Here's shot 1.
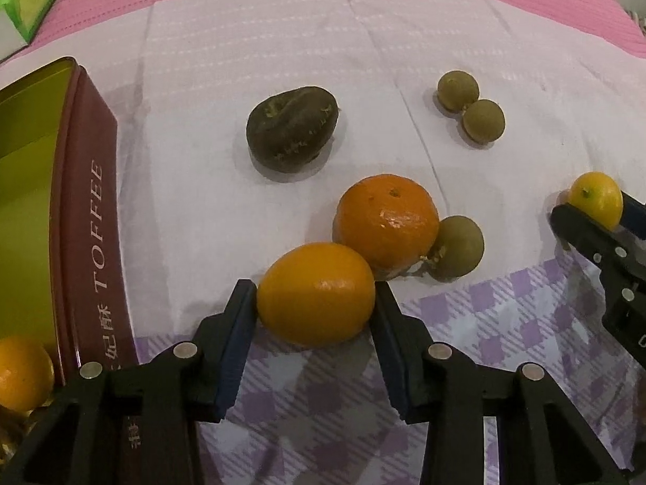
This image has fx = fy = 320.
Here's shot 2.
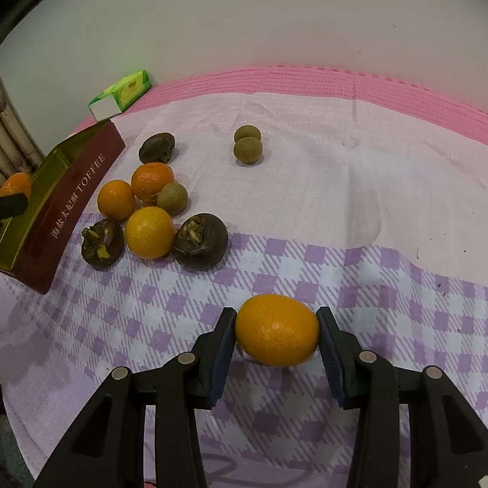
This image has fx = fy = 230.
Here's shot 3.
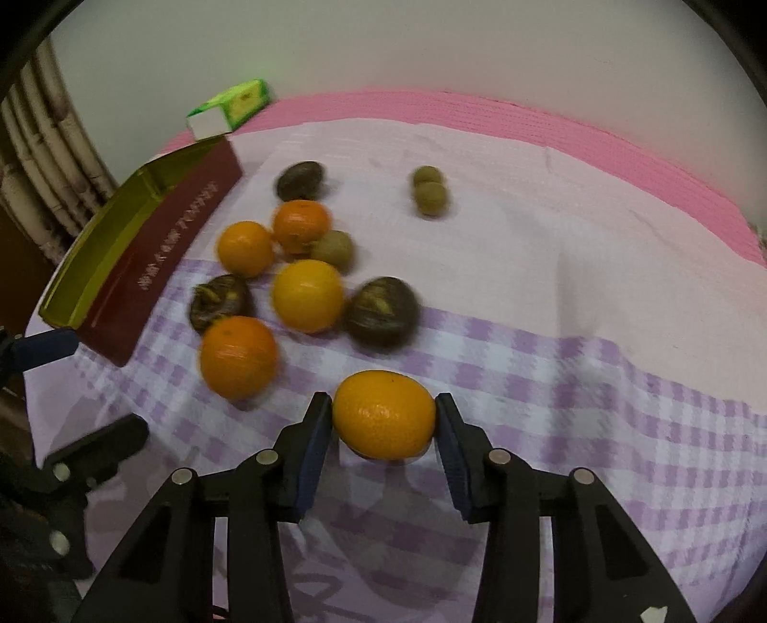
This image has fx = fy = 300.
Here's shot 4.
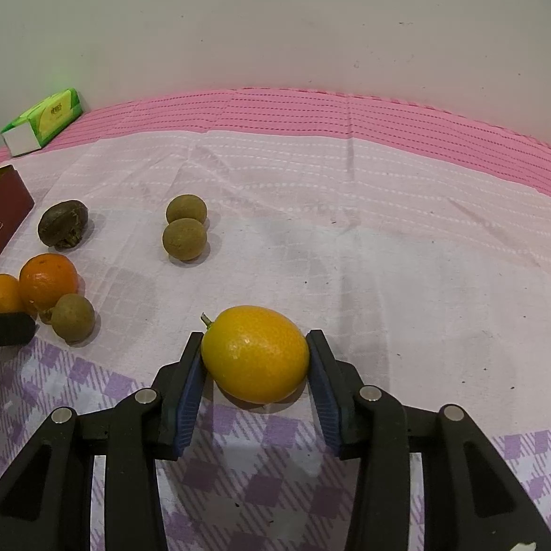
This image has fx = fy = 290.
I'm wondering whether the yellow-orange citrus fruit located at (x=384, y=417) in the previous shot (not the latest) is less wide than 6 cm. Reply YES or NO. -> YES.
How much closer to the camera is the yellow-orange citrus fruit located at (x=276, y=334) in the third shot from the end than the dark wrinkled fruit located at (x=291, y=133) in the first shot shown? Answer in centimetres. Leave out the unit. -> 3.1
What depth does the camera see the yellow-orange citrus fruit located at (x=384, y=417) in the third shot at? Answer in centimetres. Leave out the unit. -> 9.7
